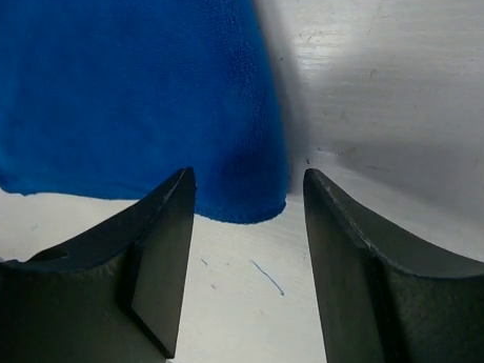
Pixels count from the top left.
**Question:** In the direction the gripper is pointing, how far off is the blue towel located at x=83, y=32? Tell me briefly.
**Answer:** 3.1 inches or so.

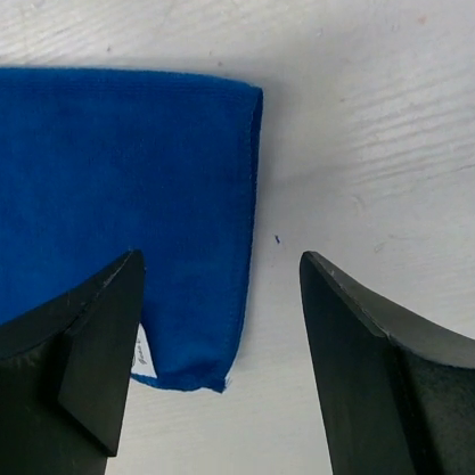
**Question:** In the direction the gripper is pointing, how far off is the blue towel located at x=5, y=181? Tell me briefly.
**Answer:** 2.1 inches or so.

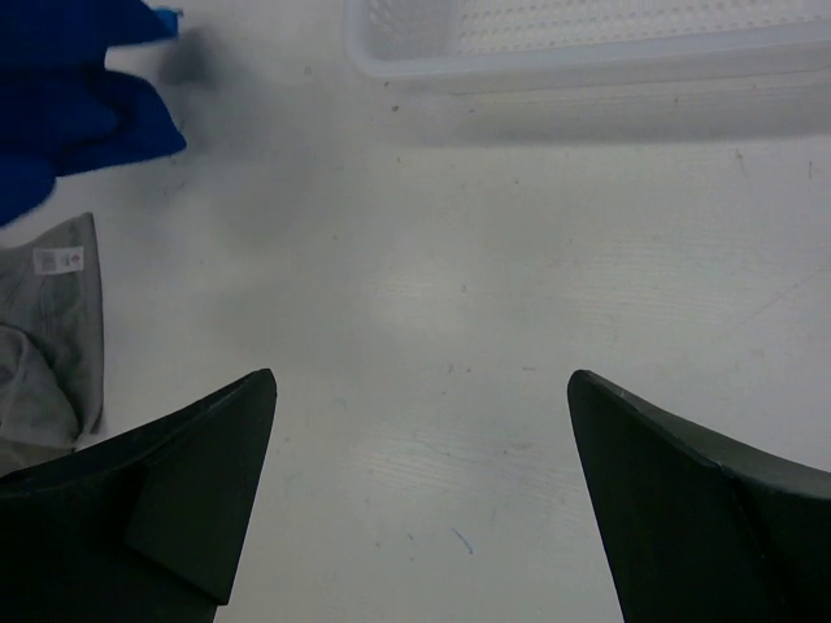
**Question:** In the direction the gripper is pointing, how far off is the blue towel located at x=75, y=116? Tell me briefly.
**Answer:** 11.4 inches or so.

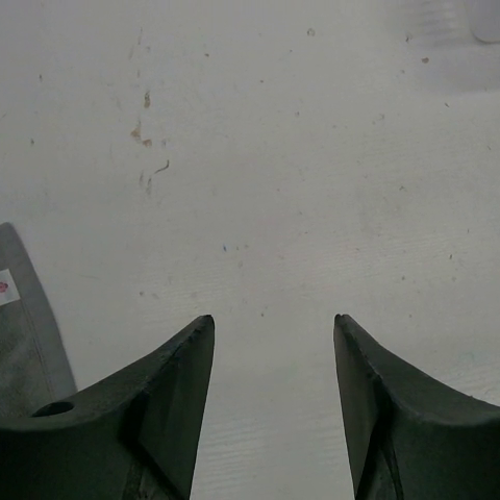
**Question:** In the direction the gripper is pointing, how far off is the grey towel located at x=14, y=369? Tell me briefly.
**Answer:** 2.4 inches or so.

